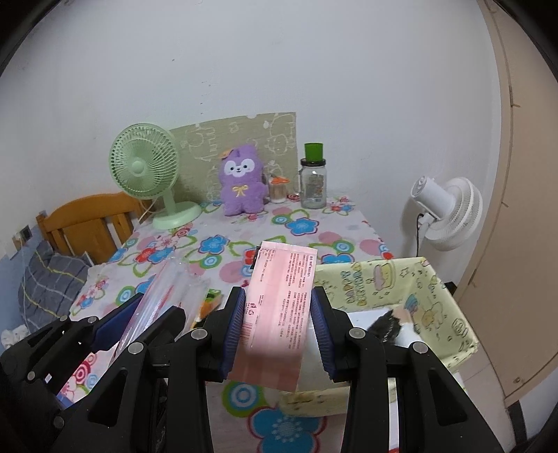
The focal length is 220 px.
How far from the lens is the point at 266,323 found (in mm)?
112

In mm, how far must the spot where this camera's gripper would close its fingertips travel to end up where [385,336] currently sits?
173

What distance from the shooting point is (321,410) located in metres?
0.129

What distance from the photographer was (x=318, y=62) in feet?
1.649

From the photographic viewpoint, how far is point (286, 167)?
694 mm

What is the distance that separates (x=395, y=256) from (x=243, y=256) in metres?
0.771

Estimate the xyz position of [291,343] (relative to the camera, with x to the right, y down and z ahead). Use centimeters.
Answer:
(0.8, 5.6, 10.5)

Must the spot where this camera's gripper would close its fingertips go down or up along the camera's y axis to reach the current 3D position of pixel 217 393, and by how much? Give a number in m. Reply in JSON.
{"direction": "down", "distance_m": 0.152}

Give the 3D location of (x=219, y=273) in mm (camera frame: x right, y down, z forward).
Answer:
(-112, 67, 405)

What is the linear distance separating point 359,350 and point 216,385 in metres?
0.230

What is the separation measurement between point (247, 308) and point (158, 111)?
759mm

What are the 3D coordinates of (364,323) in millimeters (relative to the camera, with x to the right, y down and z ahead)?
(124, 120, 270)

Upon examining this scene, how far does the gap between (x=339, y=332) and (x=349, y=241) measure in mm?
407

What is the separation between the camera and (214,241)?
0.507 m

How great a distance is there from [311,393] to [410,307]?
0.685 ft

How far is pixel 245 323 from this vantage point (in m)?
0.112

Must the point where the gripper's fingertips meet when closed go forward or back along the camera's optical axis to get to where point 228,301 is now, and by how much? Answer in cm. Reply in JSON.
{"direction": "back", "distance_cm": 2.5}

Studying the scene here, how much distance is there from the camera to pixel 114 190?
68.9 centimetres

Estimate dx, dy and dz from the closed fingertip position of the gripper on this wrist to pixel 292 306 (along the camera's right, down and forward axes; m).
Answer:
(0.007, 0.001, -0.013)

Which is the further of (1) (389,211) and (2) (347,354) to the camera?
(1) (389,211)

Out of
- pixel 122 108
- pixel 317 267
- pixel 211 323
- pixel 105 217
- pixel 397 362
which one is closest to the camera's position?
pixel 397 362

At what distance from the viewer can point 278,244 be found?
0.148 m

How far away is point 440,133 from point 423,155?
0.141 meters

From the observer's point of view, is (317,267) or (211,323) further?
(317,267)

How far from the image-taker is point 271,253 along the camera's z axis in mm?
143

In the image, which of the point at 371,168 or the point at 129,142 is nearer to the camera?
the point at 129,142

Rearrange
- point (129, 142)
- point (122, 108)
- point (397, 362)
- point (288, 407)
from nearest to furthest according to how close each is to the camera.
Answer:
point (397, 362)
point (288, 407)
point (129, 142)
point (122, 108)
